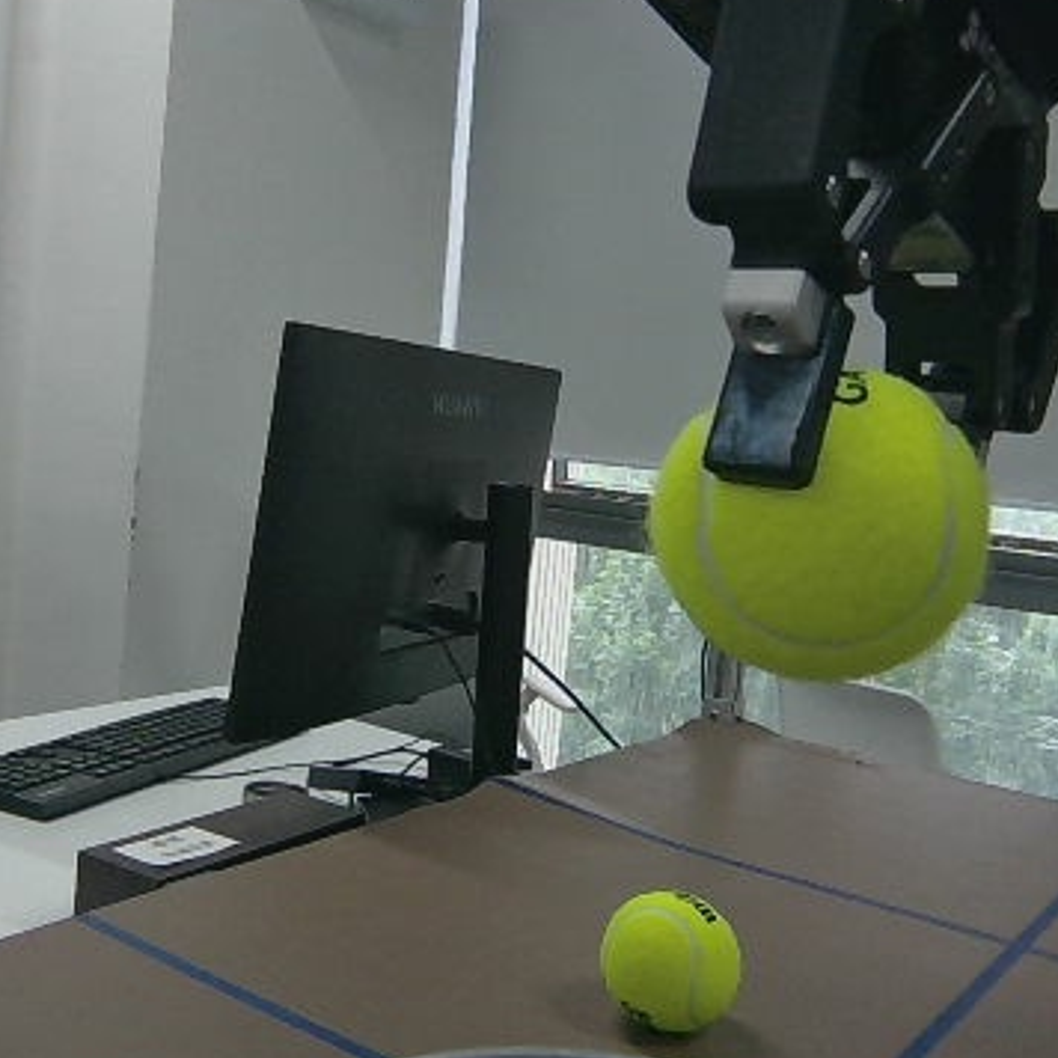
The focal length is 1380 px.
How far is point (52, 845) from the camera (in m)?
1.140
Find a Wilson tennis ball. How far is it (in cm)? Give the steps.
Location: (667, 955)
Endpoints: (601, 962), (741, 962)
Size in pixels = 741 - 601 = 140 px
True size ~ 6.8 cm
Distance from the camera = focal length * true size / size in pixels = 1380 * 6.8 / 140 = 67.0 cm
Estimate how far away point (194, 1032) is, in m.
0.639
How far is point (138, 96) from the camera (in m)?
2.383
